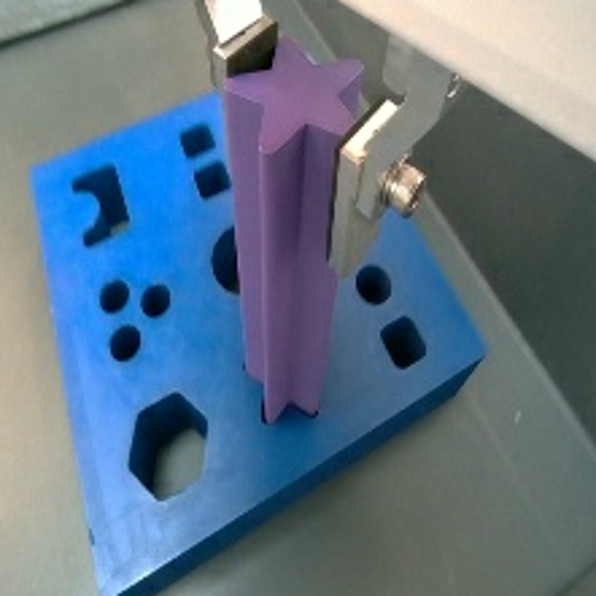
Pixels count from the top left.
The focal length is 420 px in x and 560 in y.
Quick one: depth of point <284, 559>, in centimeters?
approx. 24.9cm
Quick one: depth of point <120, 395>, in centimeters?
approx. 23.1cm
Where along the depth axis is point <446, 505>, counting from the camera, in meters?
approx. 0.267m
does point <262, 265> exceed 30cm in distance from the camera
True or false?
false
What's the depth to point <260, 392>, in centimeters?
approx. 23.7cm
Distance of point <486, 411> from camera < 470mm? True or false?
true
